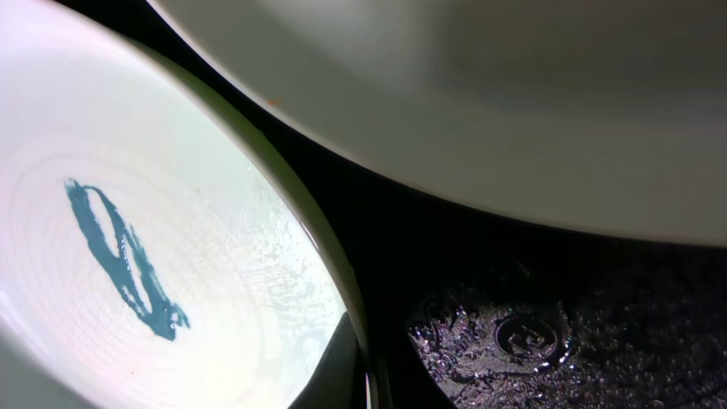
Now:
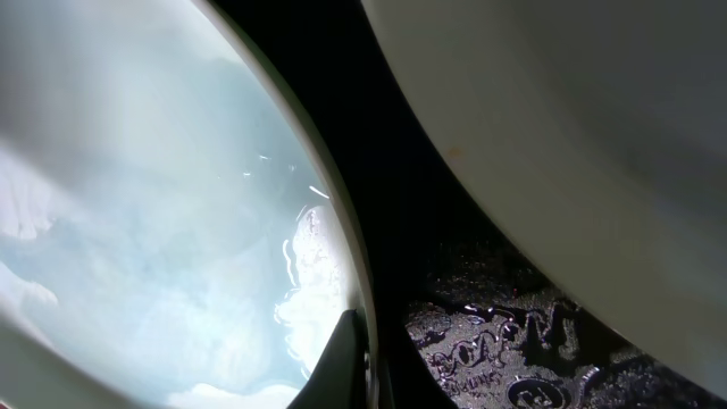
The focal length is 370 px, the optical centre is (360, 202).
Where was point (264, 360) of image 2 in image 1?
[187, 364]
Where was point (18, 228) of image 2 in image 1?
out of view
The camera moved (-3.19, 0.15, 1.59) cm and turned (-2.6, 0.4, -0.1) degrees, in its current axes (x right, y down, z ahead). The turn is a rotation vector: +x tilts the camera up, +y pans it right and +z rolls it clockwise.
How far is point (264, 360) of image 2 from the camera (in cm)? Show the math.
Same point in image 1: (187, 364)
Lens distortion: small
Without the rotation = (187, 364) rotated by (2.6, -0.4, 0.1) degrees = (187, 345)
Shift in x = 187 - 264 = -77 px
Pixels from centre = 187 - 360 = -173 px
Depth = (focal length × move right - pixels from centre × move ahead) / shift = (370 × (-3.19) - (-173) × 1.59) / (-77) = (-1180.3 - (-275.07)) / (-77) = -905.23 / (-77) = 11.8 cm
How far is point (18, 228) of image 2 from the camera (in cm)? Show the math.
Same point in image 1: out of view, so can't triangulate
Estimated depth ≈ 12.9 cm
